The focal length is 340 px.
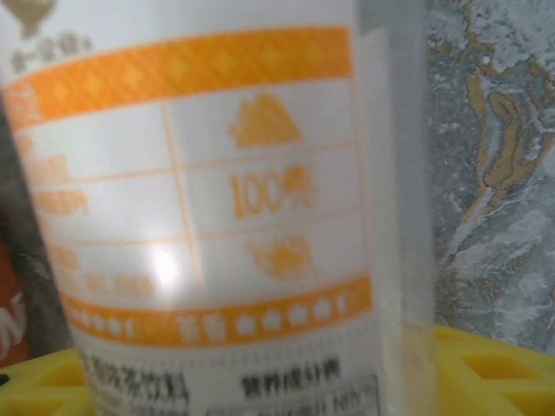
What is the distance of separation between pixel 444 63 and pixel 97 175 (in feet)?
0.251

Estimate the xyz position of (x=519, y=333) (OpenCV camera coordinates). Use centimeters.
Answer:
(6.5, 3.4, 9.1)

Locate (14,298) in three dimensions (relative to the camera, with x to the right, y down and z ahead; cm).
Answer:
(-7.5, 2.6, 9.5)

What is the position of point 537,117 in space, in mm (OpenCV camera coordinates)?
(61, -21, 79)

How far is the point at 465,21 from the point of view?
2.95 inches

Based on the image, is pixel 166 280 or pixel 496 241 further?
pixel 496 241

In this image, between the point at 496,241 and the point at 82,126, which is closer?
the point at 82,126

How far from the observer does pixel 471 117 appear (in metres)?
0.080

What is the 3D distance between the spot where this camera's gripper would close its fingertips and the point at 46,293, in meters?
0.070

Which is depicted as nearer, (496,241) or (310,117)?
(310,117)

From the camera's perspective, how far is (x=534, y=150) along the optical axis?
0.263 feet

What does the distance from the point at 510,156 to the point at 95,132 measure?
0.088 m

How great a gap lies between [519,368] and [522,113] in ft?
0.184

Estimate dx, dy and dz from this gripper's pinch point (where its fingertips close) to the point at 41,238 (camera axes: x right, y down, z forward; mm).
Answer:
(-68, -27, 1)

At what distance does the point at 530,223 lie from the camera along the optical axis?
8.4cm

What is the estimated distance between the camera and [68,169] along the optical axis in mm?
40

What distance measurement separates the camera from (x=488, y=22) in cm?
7.5

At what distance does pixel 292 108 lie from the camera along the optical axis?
0.123 feet

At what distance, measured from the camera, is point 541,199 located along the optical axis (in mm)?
83

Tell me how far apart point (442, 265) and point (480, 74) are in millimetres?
47

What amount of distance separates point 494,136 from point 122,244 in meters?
0.084

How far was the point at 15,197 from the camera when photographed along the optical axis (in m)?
0.092

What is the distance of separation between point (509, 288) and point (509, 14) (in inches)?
2.61

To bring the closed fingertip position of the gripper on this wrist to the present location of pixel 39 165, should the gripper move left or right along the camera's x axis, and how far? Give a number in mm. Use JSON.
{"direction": "left", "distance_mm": 31}
